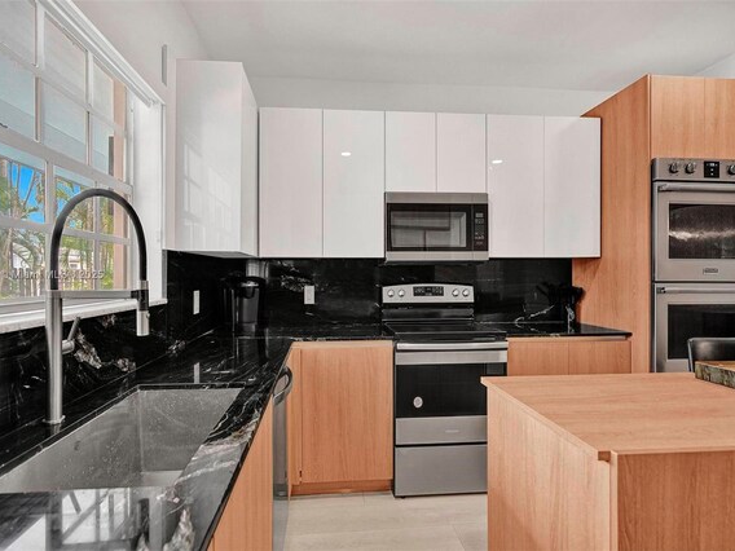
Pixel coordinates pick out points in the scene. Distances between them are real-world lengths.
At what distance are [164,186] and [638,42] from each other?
291 centimetres

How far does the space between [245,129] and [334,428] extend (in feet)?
5.59

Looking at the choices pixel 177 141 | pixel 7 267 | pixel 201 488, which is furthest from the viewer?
pixel 177 141

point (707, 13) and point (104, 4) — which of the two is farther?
point (707, 13)

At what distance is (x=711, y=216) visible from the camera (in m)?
2.43

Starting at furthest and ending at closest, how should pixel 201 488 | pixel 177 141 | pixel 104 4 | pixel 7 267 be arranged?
1. pixel 177 141
2. pixel 104 4
3. pixel 7 267
4. pixel 201 488

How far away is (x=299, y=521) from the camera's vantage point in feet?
6.86

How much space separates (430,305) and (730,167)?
6.14ft

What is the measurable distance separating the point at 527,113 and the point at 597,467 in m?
2.82

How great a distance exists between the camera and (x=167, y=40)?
1968mm

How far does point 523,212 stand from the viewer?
276cm

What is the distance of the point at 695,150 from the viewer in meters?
2.41

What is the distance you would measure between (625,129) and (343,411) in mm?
2372

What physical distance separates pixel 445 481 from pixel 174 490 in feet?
6.63

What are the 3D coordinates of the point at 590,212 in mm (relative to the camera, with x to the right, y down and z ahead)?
(1465, -413, 2799)

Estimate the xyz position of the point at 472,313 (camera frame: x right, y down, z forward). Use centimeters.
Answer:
(75, 27, 300)

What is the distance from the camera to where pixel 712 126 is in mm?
2434

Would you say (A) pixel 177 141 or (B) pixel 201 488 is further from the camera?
(A) pixel 177 141

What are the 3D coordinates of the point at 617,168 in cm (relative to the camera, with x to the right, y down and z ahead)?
(155, -66, 265)

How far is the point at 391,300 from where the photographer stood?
115 inches

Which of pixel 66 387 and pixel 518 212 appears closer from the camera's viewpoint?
pixel 66 387

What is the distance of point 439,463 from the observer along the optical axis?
7.71 feet

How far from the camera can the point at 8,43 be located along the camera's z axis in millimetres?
1076
